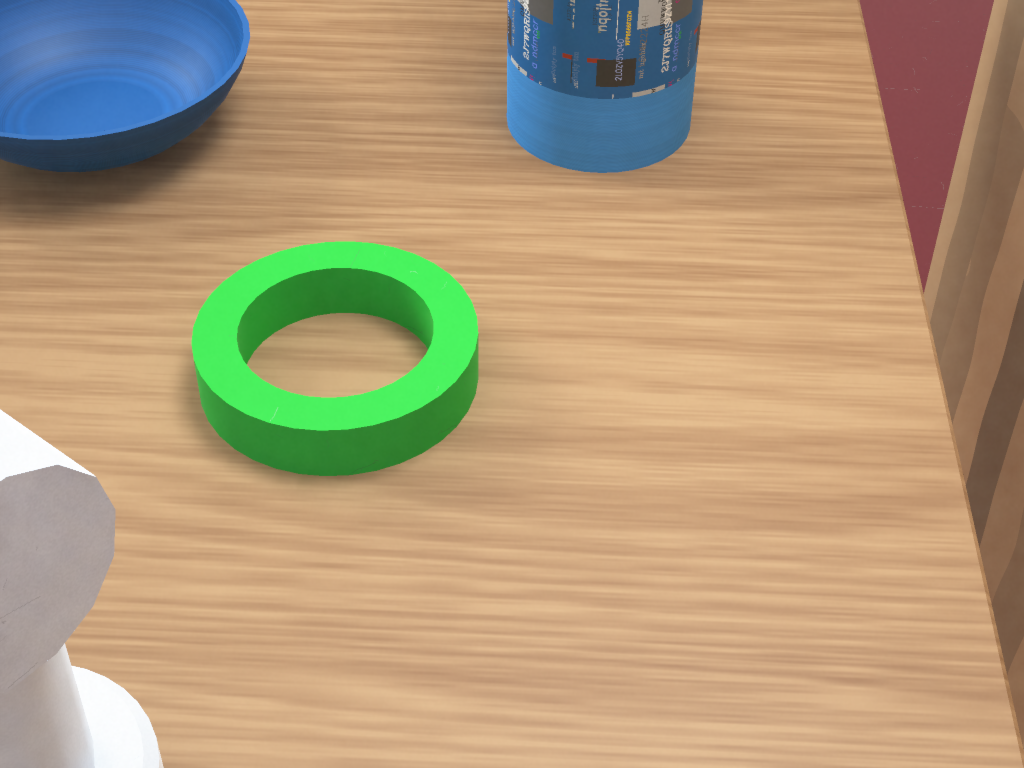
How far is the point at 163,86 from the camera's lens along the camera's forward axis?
78.5cm

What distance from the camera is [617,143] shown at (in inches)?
28.90

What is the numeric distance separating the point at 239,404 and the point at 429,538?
8.7cm

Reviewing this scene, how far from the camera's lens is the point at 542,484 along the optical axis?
0.60 meters

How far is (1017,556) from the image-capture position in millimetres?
900

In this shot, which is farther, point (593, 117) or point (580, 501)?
point (593, 117)

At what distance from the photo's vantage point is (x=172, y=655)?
1.781 ft

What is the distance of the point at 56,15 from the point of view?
2.607ft

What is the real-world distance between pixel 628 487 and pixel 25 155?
30.2 cm

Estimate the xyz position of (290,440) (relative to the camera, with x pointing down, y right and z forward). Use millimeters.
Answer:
(21, -81, 593)

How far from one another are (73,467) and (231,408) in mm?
218

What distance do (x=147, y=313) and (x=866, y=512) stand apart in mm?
301

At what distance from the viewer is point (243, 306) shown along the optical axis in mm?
637

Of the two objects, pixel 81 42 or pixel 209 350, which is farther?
pixel 81 42

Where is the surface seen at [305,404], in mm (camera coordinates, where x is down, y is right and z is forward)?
(8, -76, 597)

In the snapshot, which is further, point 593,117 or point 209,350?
point 593,117

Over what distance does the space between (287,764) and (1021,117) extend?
2.007ft

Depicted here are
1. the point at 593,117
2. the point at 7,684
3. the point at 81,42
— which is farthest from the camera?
the point at 81,42

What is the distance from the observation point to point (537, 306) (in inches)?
26.60

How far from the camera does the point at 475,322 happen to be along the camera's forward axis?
2.071 ft

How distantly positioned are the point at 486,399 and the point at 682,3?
201mm

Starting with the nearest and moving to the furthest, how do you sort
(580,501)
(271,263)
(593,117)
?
(580,501) < (271,263) < (593,117)

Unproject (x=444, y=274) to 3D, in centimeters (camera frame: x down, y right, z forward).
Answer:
(-4.4, -2.7, 65.2)
